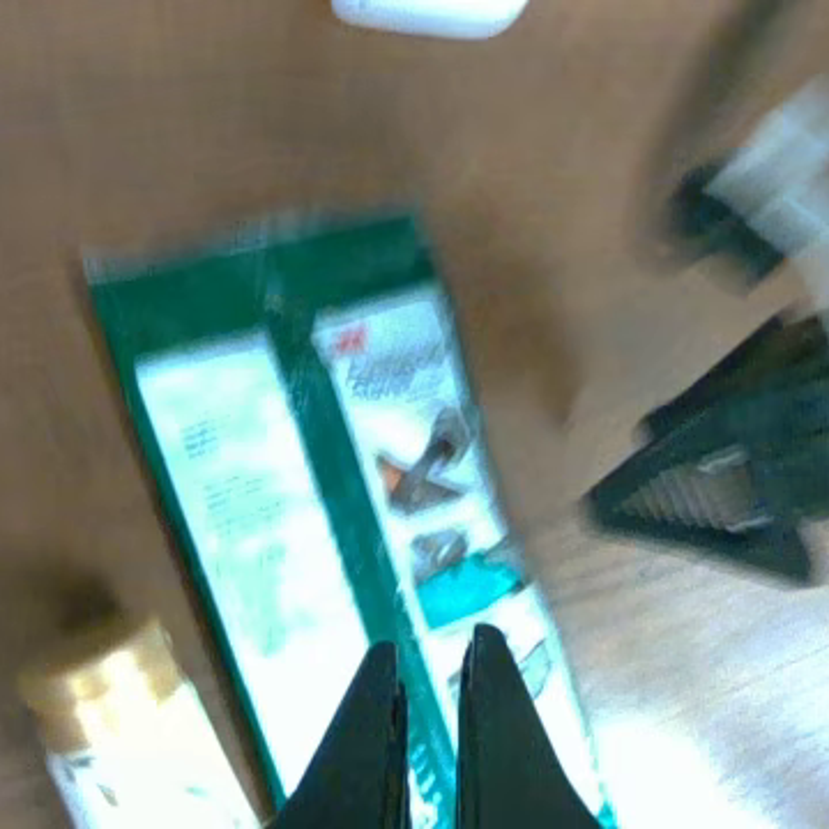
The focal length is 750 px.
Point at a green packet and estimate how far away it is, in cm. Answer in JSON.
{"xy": [284, 344], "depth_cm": 30.2}
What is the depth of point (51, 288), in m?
0.283
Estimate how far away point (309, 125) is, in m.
0.323
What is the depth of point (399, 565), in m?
0.307
